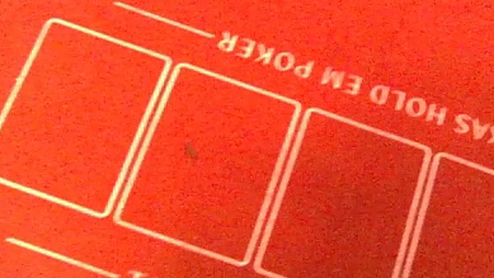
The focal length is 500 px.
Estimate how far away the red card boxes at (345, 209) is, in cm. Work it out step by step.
Real size ≈ 3.7 cm
Opposite edges: (278, 186), (410, 232)
Size in pixels = √((410 − 278)² + (232 − 186)²) = 140 px
Distance = focal length × real size / size in pixels = 500 × 3.7 / 140 = 13.2 cm
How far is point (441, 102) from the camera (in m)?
0.138
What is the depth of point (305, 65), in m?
0.137
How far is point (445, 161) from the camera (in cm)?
13.5
